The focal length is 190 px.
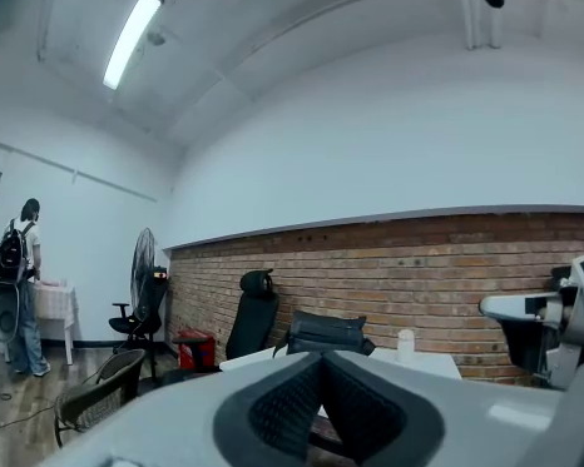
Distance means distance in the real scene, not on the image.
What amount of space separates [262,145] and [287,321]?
1411mm

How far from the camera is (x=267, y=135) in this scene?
1.60 metres

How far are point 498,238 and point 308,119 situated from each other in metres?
1.43

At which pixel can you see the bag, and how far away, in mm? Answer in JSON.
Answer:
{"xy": [326, 332], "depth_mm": 625}

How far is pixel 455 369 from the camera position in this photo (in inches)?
16.77

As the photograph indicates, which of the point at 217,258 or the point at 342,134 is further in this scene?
the point at 217,258

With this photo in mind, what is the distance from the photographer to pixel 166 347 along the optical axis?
2.21m

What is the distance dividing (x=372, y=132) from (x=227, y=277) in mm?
1556

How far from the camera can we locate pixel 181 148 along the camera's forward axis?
2866mm

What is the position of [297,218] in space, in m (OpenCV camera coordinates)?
(0.033, -0.091, 1.146)

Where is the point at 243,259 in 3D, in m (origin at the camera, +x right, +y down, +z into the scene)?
(-0.401, 0.211, 1.553)

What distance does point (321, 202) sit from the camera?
107.1 centimetres

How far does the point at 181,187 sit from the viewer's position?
2582 mm

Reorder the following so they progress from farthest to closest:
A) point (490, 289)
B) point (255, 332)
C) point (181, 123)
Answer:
1. point (181, 123)
2. point (255, 332)
3. point (490, 289)

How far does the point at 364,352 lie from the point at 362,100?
145.6cm

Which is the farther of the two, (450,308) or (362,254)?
(362,254)

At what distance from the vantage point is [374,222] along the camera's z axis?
3.266 ft

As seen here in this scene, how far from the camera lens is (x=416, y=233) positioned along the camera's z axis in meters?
0.84
